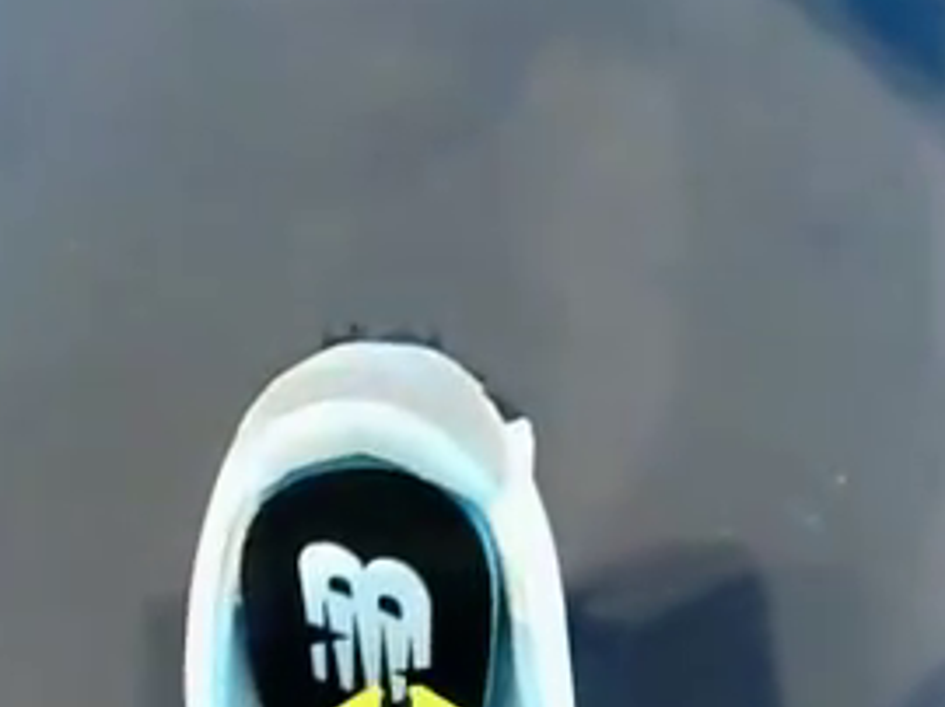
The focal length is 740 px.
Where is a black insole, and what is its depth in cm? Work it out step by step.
Pixel: (400, 603)
Endpoints: (247, 612), (494, 582)
Size in pixels = √((494 − 247)² + (612 − 582)²) = 249 px
Physical size ≈ 5.6 cm
Distance = focal length × physical size ÷ size in pixels = 740 × 5.6 ÷ 249 = 16.6 cm
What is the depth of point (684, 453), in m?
0.246
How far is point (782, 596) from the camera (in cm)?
23.8
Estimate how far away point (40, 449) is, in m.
0.252
